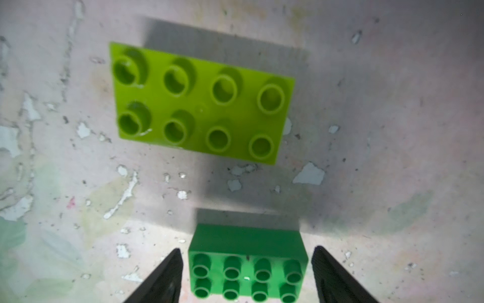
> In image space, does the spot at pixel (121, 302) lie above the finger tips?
no
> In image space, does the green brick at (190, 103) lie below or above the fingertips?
above
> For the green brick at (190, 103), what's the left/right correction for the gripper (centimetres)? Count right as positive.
-2.0
